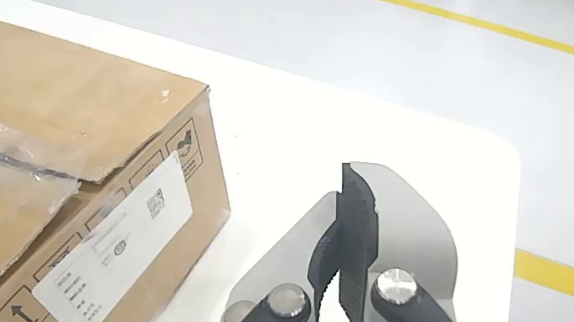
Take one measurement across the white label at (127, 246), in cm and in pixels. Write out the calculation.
Actual size: about 12.6 cm
Edge pixels: (56, 318), (186, 188)
Size in the image = sqrt((186 - 56)^2 + (318 - 188)^2) = 184 px
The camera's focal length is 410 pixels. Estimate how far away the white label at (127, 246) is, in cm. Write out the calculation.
Distance from the camera = focal length * actual size / size in the image = 410 * 12.6 / 184 = 28.1 cm
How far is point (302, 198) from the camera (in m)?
0.46
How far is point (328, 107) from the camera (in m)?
0.57
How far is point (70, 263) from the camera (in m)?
0.24
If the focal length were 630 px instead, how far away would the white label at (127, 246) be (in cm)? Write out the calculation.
Distance from the camera = focal length * actual size / size in the image = 630 * 12.6 / 184 = 43.1 cm
